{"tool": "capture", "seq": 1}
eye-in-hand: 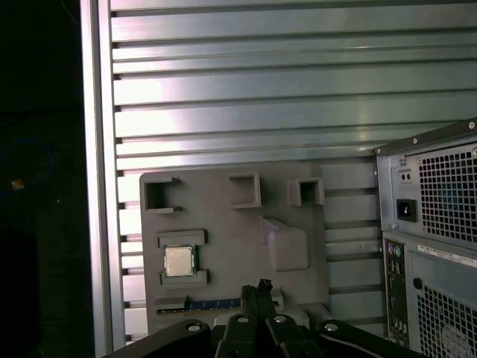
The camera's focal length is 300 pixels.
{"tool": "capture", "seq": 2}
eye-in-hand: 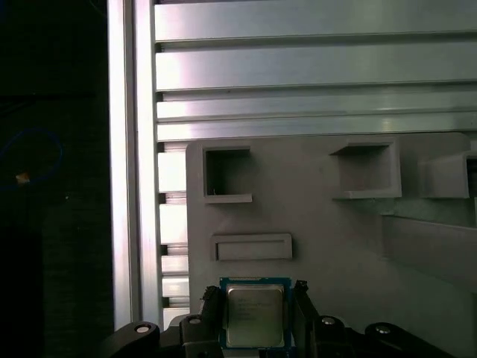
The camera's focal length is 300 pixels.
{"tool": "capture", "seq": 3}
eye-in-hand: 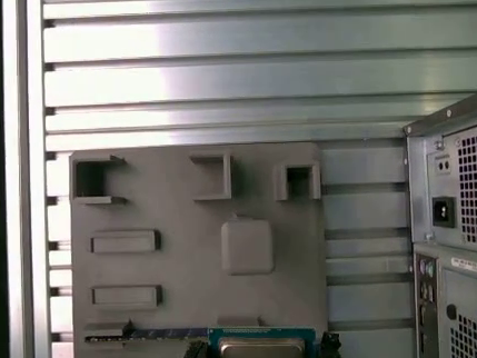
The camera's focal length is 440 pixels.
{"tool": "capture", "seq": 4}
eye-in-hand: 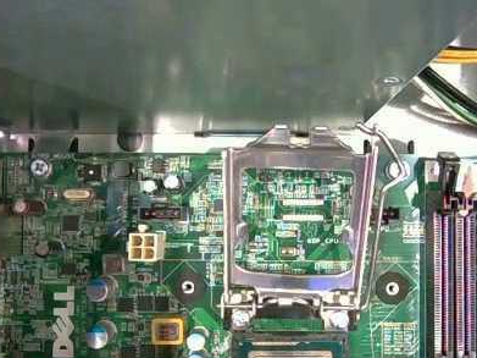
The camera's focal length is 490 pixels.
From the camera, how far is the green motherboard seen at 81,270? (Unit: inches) Close to 7.1 in.
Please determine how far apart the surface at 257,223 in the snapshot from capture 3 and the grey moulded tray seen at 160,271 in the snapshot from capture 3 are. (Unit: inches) Close to 6.5 in.
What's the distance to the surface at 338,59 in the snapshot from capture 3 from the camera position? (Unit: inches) That's 15.6 in.
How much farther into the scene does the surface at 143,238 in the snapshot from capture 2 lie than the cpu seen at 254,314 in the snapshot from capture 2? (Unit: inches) Around 2.9 in deeper.
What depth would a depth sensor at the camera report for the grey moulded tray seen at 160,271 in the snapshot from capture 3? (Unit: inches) About 14.9 in from the camera.
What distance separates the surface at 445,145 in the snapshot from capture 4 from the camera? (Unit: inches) Its depth is about 7.3 in.
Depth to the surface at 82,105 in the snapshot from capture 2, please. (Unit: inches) The depth is 43.1 in.
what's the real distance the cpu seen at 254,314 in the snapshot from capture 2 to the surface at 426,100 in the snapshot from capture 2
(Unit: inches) Straight line: 8.3 in.
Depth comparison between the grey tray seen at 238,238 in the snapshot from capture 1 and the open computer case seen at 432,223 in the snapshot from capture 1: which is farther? The grey tray is farther.
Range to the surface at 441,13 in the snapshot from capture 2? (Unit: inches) The camera is 9.2 in from the surface at 441,13 in the snapshot from capture 2.
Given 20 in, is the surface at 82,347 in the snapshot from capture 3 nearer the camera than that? Yes.
